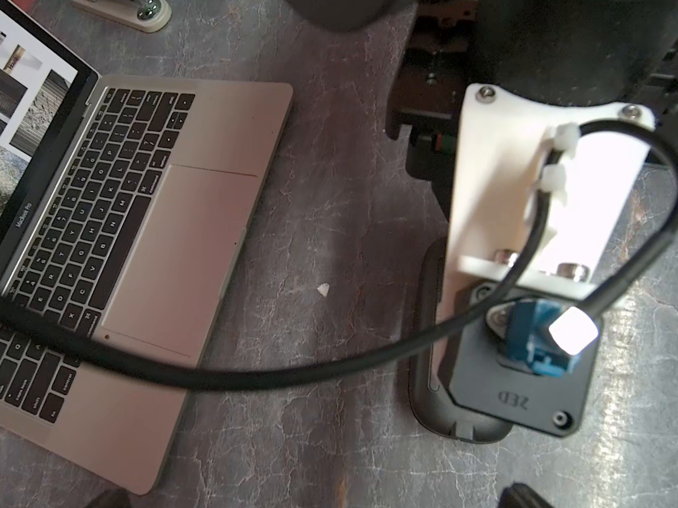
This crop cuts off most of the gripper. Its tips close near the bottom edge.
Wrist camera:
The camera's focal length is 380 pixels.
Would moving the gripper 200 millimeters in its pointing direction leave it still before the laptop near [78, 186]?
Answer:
yes
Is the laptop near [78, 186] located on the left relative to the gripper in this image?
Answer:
yes
